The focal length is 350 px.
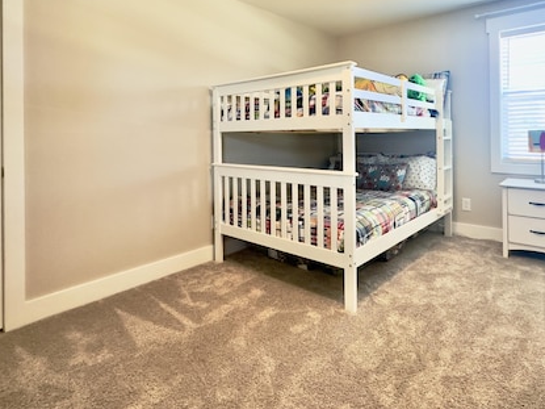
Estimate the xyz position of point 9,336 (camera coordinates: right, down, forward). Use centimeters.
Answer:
(-133, 66, 205)

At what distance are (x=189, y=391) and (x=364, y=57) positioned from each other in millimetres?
3596

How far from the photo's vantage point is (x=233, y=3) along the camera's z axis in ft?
9.60

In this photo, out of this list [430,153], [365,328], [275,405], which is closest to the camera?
[275,405]

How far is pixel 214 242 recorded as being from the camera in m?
2.96

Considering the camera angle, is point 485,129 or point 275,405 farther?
point 485,129

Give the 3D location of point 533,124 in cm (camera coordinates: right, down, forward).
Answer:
(229, -70, 281)

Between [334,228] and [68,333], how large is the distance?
1.49 m

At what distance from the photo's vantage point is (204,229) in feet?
9.59

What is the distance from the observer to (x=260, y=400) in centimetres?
141

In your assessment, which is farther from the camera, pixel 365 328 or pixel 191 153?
pixel 191 153

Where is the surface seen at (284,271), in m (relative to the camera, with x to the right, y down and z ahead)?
(0.11, 0.49, 2.70)

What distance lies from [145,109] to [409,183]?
2.26m

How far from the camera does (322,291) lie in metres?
2.32

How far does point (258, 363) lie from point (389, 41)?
3.36 metres

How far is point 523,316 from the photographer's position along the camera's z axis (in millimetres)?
1827

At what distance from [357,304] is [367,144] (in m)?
2.31

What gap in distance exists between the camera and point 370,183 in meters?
3.32

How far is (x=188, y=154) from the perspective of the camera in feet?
9.06

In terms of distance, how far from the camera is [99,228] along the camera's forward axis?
7.83 feet

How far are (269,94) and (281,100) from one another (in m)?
0.21

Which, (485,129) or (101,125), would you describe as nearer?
(101,125)

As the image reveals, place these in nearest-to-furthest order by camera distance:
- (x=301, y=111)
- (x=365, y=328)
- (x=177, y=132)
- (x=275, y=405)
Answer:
(x=275, y=405) → (x=365, y=328) → (x=301, y=111) → (x=177, y=132)
